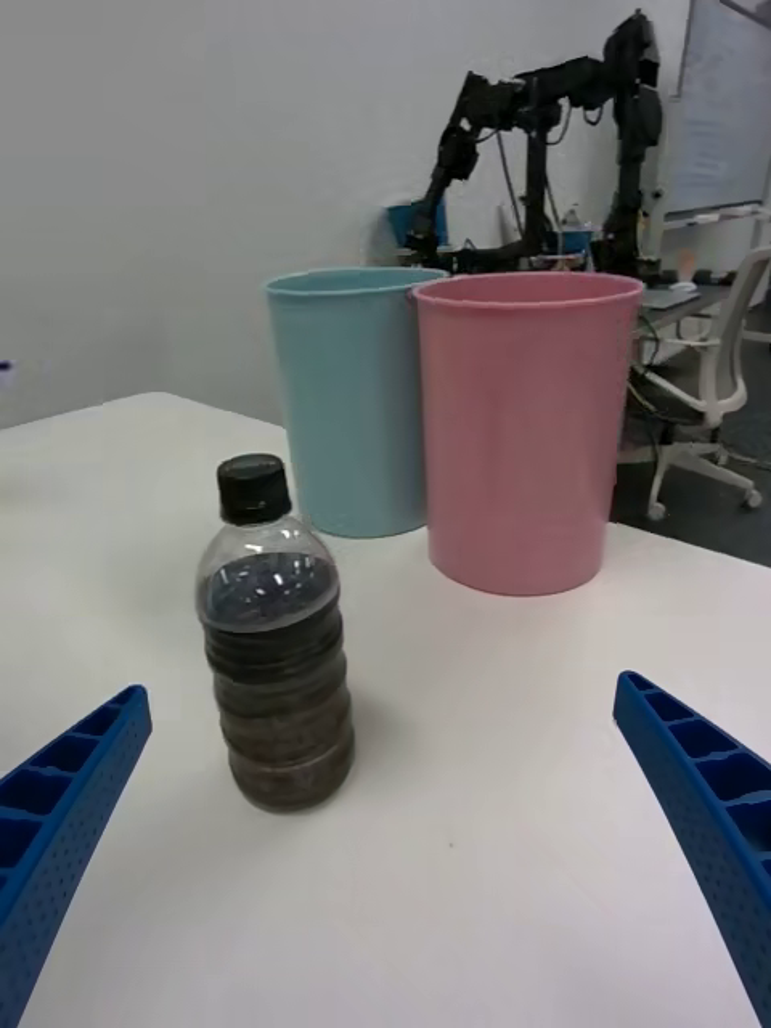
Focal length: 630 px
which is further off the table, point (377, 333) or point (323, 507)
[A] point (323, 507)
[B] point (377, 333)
B
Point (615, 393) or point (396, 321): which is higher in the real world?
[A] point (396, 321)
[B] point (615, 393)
A
